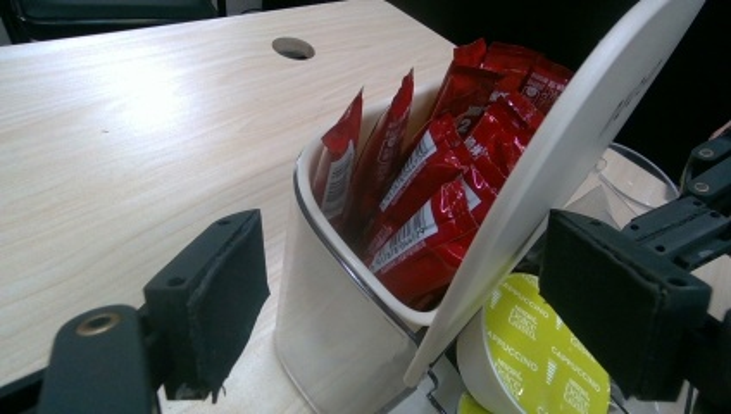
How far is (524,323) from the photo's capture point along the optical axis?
128mm

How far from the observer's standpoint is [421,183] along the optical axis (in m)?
0.128

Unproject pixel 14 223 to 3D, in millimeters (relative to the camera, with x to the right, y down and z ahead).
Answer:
(-207, 9, 219)

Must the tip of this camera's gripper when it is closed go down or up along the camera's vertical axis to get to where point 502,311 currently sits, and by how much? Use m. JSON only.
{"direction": "down", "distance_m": 0.028}

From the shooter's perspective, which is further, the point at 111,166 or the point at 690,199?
the point at 111,166

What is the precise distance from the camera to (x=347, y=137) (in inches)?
4.25

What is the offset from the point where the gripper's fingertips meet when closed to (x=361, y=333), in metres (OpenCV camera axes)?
(-0.011, 0.032, 0.002)

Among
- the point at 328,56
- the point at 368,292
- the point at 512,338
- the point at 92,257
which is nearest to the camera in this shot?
the point at 368,292

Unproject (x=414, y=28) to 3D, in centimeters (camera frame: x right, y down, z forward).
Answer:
(7.3, -26.8, 55.9)

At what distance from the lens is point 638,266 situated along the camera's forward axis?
6.0cm

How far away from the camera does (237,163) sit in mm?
294

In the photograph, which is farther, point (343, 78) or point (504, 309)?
point (343, 78)

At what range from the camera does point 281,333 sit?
18.8cm

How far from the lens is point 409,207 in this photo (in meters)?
0.134

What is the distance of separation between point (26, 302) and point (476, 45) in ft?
0.849

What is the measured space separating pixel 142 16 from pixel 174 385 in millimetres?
978

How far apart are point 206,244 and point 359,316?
0.052 meters

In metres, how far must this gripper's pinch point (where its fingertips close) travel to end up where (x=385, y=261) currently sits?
0.015

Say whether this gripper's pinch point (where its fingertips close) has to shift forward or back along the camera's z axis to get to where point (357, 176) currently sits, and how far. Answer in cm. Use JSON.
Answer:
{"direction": "forward", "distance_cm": 2.4}

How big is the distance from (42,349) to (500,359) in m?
0.214

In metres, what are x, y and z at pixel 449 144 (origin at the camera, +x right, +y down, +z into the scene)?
(0.027, -0.021, 0.123)

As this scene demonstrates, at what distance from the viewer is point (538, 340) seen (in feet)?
0.413

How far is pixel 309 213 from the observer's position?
0.110 metres

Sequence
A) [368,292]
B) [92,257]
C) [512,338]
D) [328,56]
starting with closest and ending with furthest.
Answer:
1. [368,292]
2. [512,338]
3. [92,257]
4. [328,56]

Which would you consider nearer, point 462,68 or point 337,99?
point 462,68

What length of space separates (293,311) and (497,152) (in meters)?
0.102

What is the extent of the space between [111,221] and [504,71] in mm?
245
